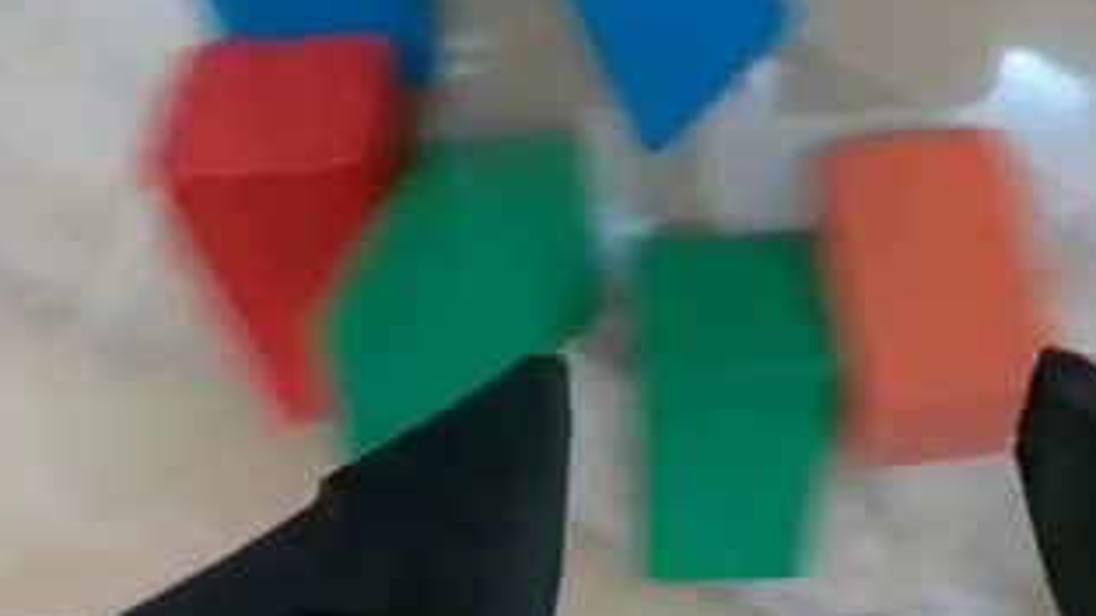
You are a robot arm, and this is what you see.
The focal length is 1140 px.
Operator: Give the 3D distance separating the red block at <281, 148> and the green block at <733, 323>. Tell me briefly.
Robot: roughly 0.068 m
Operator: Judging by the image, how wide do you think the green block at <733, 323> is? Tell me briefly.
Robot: The green block at <733, 323>: about 0.027 m.
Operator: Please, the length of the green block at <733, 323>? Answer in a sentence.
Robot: I make the green block at <733, 323> about 0.056 m.
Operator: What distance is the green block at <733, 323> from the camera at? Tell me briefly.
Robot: Looks like 0.169 m.
